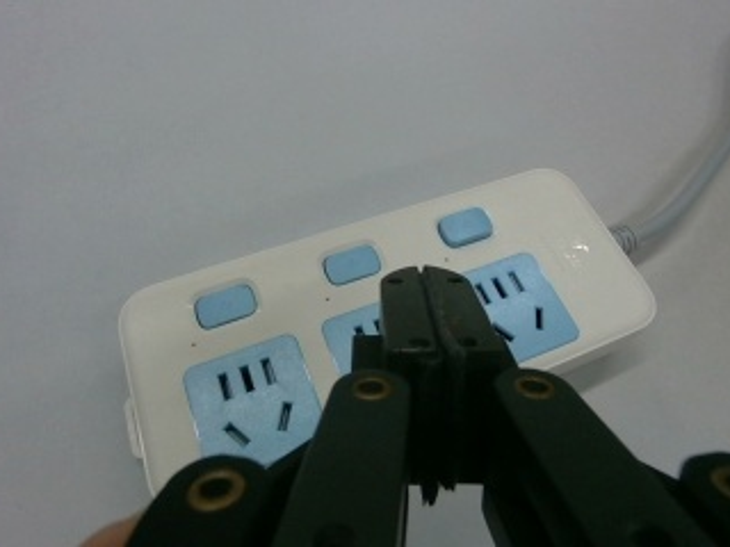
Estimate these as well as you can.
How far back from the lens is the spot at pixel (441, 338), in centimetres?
8.5
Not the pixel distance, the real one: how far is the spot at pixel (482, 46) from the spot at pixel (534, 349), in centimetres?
18.3
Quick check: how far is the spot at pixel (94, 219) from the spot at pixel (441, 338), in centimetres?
17.0
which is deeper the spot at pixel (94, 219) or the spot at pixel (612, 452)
spot at pixel (94, 219)
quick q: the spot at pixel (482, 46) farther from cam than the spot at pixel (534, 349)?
yes
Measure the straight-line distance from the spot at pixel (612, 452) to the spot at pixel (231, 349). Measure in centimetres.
11.4
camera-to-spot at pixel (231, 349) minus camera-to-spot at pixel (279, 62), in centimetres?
-10.0
